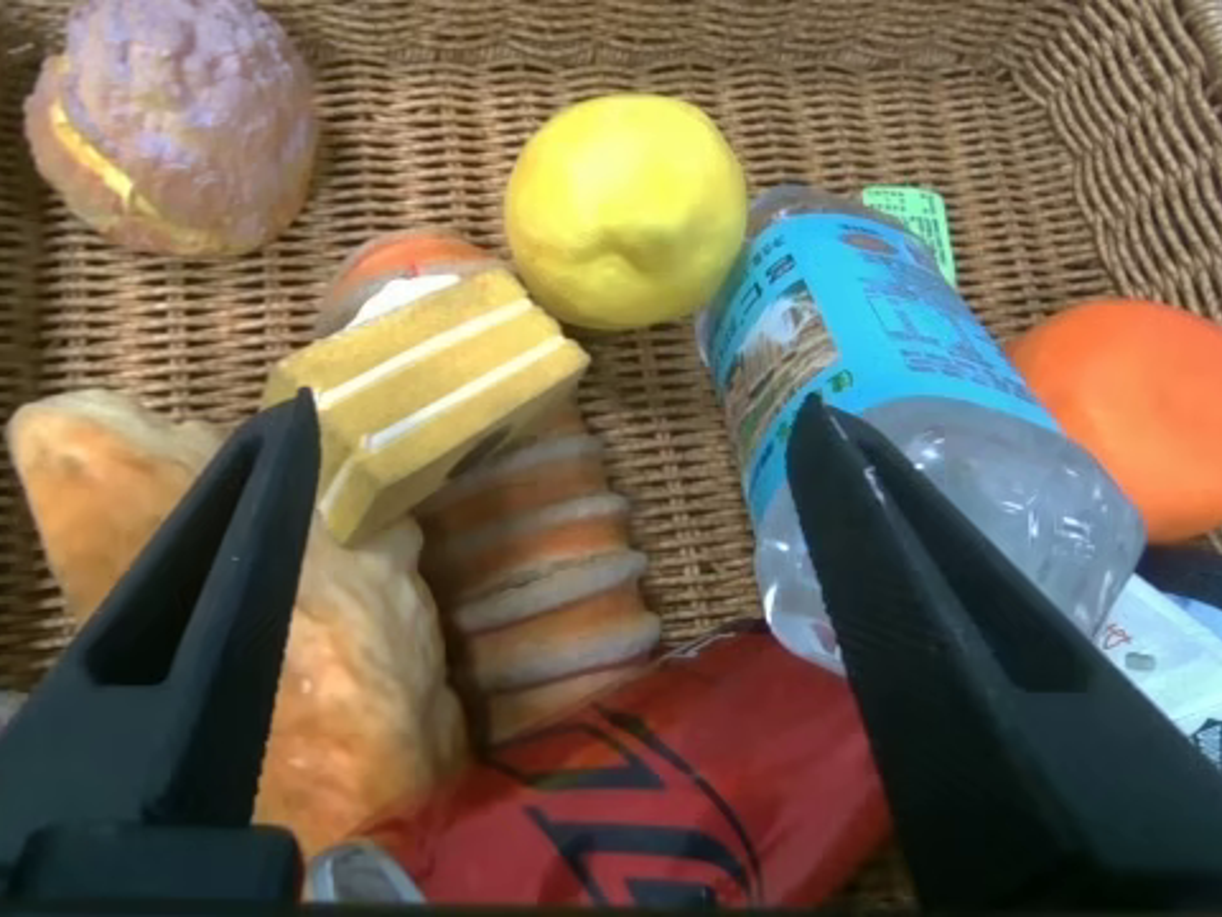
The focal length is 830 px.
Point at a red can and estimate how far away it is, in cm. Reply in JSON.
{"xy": [673, 803], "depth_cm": 14.2}
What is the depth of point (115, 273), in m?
0.256
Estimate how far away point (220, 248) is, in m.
0.245
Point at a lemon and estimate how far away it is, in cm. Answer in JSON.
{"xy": [625, 210], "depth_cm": 20.3}
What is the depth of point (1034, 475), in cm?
14.7
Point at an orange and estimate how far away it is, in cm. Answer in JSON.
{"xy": [1157, 416], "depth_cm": 22.0}
